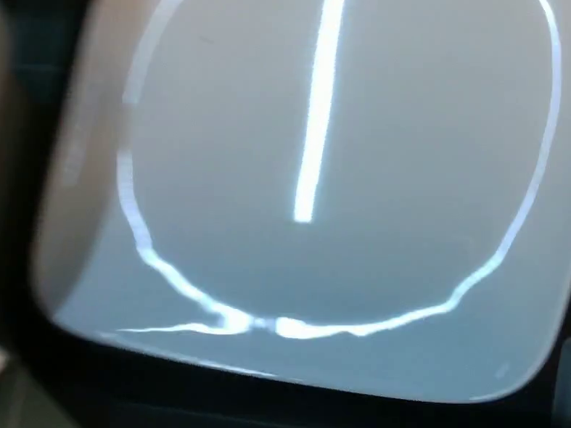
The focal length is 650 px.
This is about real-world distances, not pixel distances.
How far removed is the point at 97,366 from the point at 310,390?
0.103 metres

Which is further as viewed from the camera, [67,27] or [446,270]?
[67,27]

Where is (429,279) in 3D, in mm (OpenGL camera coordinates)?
(65, -30, -294)

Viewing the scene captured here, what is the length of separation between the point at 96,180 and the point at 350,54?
0.136 meters

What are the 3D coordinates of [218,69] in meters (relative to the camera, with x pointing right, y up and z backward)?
(-0.032, 0.071, -0.330)

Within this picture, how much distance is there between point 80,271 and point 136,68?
0.333ft

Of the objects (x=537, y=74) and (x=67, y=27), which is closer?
(x=537, y=74)

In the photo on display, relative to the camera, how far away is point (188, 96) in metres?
0.330

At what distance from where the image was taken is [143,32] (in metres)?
0.331

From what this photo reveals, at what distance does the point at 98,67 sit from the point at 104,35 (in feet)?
0.054

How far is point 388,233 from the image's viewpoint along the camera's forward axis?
0.302m

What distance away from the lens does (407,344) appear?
0.288 metres

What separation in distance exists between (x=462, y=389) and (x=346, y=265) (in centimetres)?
7.6

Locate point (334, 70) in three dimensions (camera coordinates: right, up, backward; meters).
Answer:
(0.024, 0.070, -0.317)

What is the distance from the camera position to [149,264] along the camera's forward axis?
0.319 m

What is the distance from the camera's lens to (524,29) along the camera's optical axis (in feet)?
0.962

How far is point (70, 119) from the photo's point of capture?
0.337 metres

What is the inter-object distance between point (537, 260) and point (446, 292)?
4.3 centimetres

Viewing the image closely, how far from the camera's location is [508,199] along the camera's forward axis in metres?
0.289

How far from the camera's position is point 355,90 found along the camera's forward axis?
0.313m
